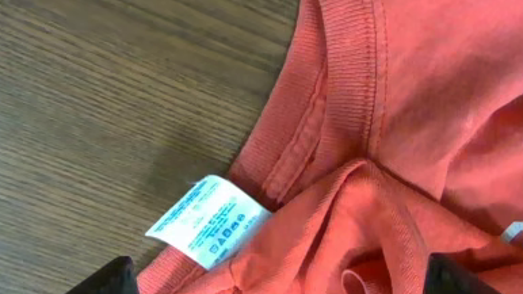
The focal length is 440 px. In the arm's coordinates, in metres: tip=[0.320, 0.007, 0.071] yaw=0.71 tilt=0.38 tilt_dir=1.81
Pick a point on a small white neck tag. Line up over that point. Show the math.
Small white neck tag: pixel (216, 217)
Going straight down, the gripper lands at: (246, 183)
Gap right in the picture ~ -0.013 m
Gap up in the picture ~ -0.012 m
Picture right, in the arm's axes = (cos(yaw), sin(yaw)) = (cos(0.71), sin(0.71)) = (0.758, 0.652)
Picture up, in the arm's axes = (-sin(yaw), cos(yaw)) = (-0.652, 0.758)
Move = gap right * picture right + gap up * picture up = -0.013 * (0.758, 0.652) + (-0.012) * (-0.652, 0.758) = (-0.002, -0.018) m
New position = tip + move = (0.320, 0.007) + (-0.002, -0.018) = (0.318, -0.011) m
Distance to move = sqrt((-0.002)**2 + (-0.018)**2) = 0.018 m
Lined up to begin with (within 0.02 m)? 0.018 < 0.02, so yes
